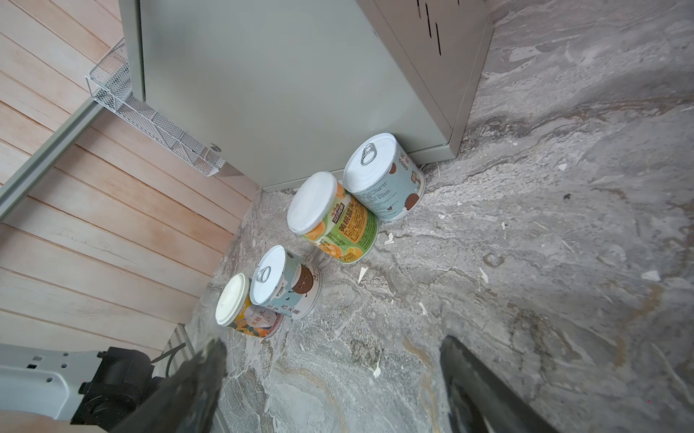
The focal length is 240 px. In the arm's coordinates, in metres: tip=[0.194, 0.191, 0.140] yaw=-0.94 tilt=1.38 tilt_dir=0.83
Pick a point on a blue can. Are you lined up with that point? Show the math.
Blue can: at (383, 187)
Where the gripper would land if it went straight down: (468, 404)
Offset right in the picture ≈ 0.005 m (measured in the arm's xy plane; from this camera angle, the point appears left of the landing spot)
Offset up in the picture ≈ 0.164 m
Picture right, in the arm's axes = (cos(yaw), sin(yaw)) = (cos(-0.94), sin(-0.94)) = (0.590, -0.808)
Picture up, in the arm's axes = (-sin(yaw), cos(yaw)) = (0.808, 0.590)
Move = offset right * picture right + offset up * picture up = 0.005 * (0.590, -0.808) + 0.164 * (0.808, 0.590) = (0.135, 0.093) m
New position = tip + move = (0.194, 0.191) + (0.135, 0.093) = (0.329, 0.284) m
Distance to move = sqrt(0.135^2 + 0.093^2) = 0.164 m
Lined up (within 0.02 m)? 0.164 >= 0.02, so no
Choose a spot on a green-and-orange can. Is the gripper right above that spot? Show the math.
Green-and-orange can: at (337, 224)
Where the gripper would land if it went straight down: (468, 404)
Offset right in the picture ≈ -0.051 m
Offset up in the picture ≈ 0.147 m
Picture right, in the arm's axes = (cos(yaw), sin(yaw)) = (cos(-0.94), sin(-0.94)) = (0.590, -0.808)
Picture up, in the arm's axes = (-sin(yaw), cos(yaw)) = (0.808, 0.590)
Move = offset right * picture right + offset up * picture up = -0.051 * (0.590, -0.808) + 0.147 * (0.808, 0.590) = (0.089, 0.128) m
New position = tip + move = (0.194, 0.191) + (0.089, 0.128) = (0.283, 0.319) m
Distance to move = sqrt(0.089^2 + 0.128^2) = 0.156 m
Lined up (within 0.02 m)? 0.156 >= 0.02, so no
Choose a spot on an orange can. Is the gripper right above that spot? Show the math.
Orange can: at (240, 310)
Where the gripper would land if it went straight down: (468, 404)
Offset right in the picture ≈ -0.220 m
Offset up in the picture ≈ 0.115 m
Picture right, in the arm's axes = (cos(yaw), sin(yaw)) = (cos(-0.94), sin(-0.94)) = (0.590, -0.808)
Picture up, in the arm's axes = (-sin(yaw), cos(yaw)) = (0.808, 0.590)
Move = offset right * picture right + offset up * picture up = -0.220 * (0.590, -0.808) + 0.115 * (0.808, 0.590) = (-0.037, 0.246) m
New position = tip + move = (0.194, 0.191) + (-0.037, 0.246) = (0.157, 0.437) m
Distance to move = sqrt((-0.037)^2 + 0.246^2) = 0.249 m
Lined up (within 0.02 m)? 0.249 >= 0.02, so no
